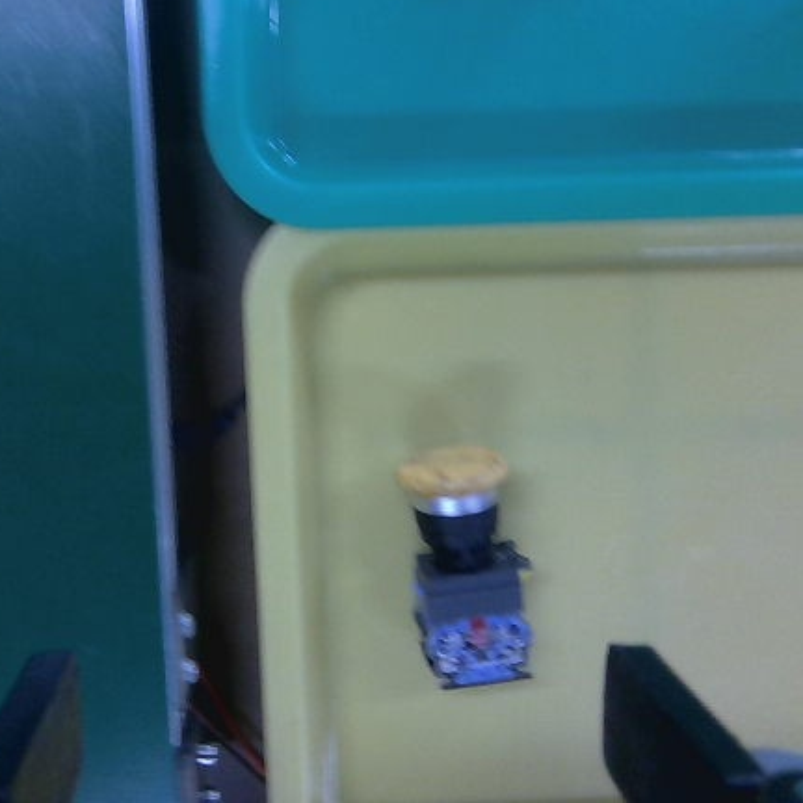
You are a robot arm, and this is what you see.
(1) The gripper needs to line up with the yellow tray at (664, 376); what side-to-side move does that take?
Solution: Something like 5.1 in right.
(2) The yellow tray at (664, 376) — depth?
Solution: Around 12.2 in.
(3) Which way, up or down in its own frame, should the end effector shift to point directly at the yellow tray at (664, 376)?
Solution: It's up in the gripper's frame.
